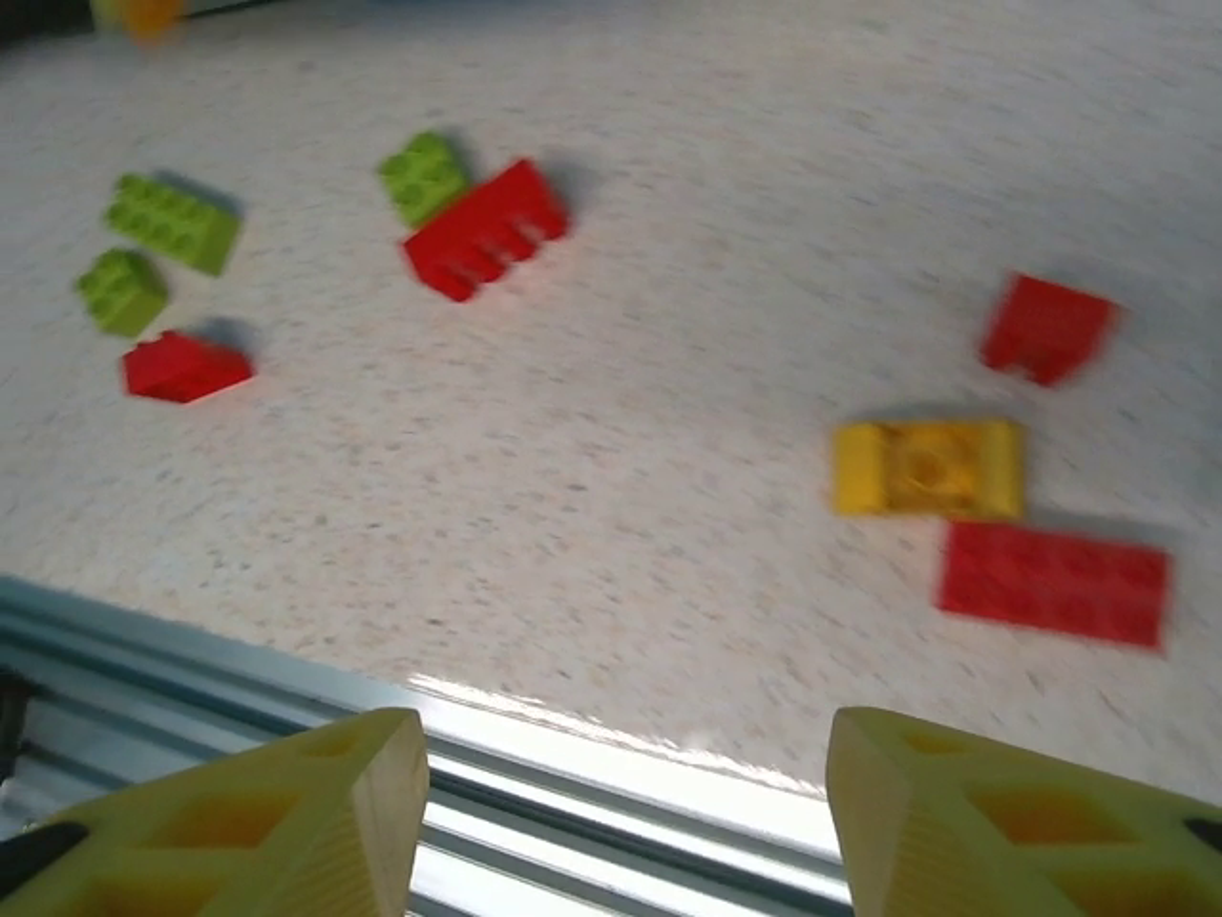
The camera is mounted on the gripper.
how wide would u say the green plate seen at (172, 220) is
Answer:
3.2 centimetres
Find the true width of the small green brick seen at (123, 289).
Answer:
Around 4.0 centimetres across.
depth of the long red brick seen at (487, 230)
Answer:
Maybe 28.9 centimetres.
how long is the yellow plate seen at (928, 467)
Answer:
Approximately 6.0 centimetres.
Can you tell me whether the small red brick seen at (1045, 325) or the red sloped brick seen at (186, 365) is closer to the camera?
Answer:
The small red brick, by the look of it.
